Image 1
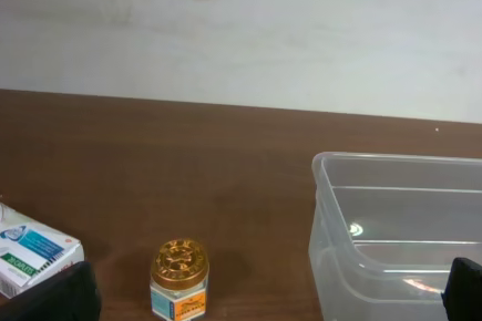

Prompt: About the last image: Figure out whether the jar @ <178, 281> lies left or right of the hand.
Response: Aligning the TCP with the jar @ <178, 281> requires a shift to the left.

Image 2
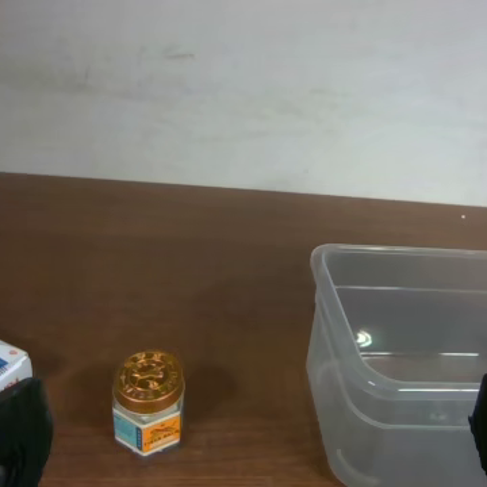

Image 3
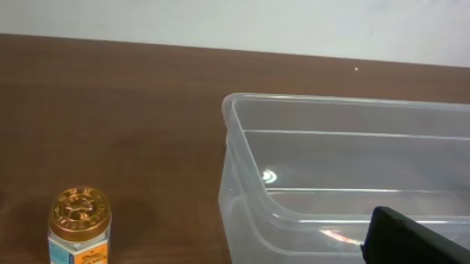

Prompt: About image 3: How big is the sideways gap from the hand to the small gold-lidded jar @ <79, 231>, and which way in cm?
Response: Measured sideways from the fingers, the position of the small gold-lidded jar @ <79, 231> is 6.4 cm to the left.

